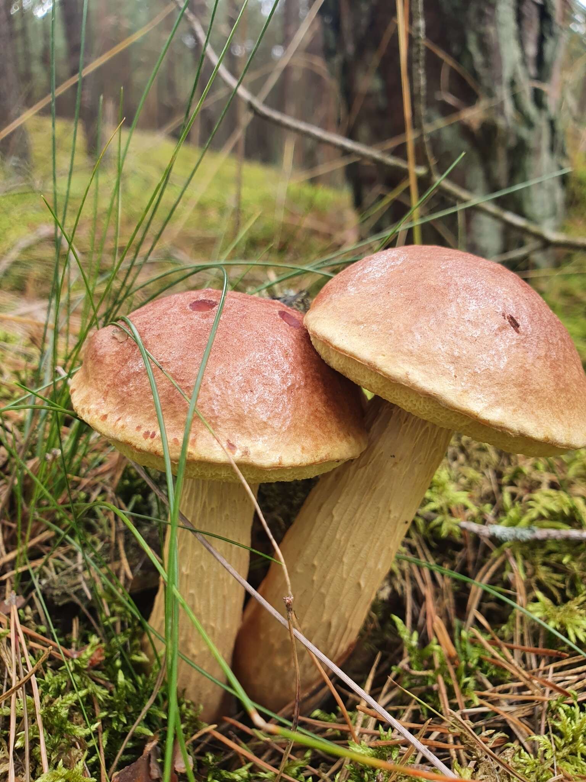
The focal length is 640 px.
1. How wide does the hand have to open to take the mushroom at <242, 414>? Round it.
8 cm
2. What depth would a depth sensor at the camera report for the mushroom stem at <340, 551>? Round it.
21 cm
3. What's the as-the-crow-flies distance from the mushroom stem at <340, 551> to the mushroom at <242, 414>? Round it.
7 cm
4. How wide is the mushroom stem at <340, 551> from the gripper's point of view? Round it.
3 cm
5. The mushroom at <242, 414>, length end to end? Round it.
12 cm
